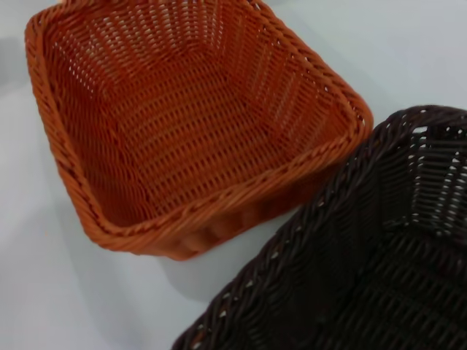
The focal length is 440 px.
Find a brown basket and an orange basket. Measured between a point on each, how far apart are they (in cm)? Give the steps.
Brown basket: pixel (365, 269), depth ≈ 30.4 cm
Orange basket: pixel (182, 124), depth ≈ 41.9 cm
Difference in the image plane ≈ 18.0 cm
Depth difference = 41.9 - 30.4 = 11.5 cm
Total distance = √(difference in the image plane² + depth difference²) = √(18.0² + 11.5²) = 21.4 cm
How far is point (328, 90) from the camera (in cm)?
32.5
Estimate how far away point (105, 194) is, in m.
0.326
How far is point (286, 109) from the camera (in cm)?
37.9
